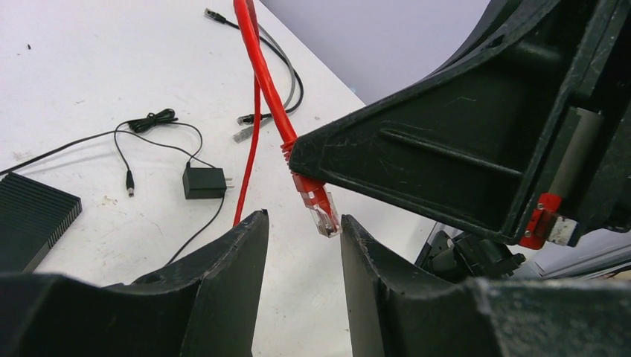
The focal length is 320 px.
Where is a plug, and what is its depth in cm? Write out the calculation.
Location: (205, 180)
Edge pixels: (207, 167), (207, 198)
Size in the image = 198 - 167 = 31 px
Actual size: about 4.0 cm
Depth = focal length * actual size / size in the image = 320 * 4.0 / 31 = 41.3 cm
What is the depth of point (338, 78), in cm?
78.1
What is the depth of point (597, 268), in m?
0.66
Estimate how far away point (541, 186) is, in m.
0.10
